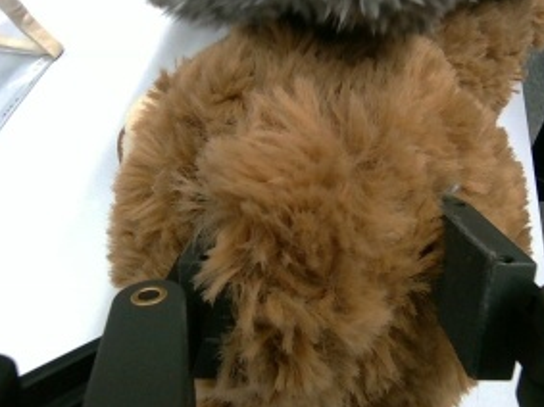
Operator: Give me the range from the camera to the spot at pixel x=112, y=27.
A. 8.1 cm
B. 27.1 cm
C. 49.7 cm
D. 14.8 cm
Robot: B.
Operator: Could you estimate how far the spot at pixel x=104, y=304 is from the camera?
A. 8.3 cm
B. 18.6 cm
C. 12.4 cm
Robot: B.
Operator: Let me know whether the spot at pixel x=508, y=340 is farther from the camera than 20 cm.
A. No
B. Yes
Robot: A.
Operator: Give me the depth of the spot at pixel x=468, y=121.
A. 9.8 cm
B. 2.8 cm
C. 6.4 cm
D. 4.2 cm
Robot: A.
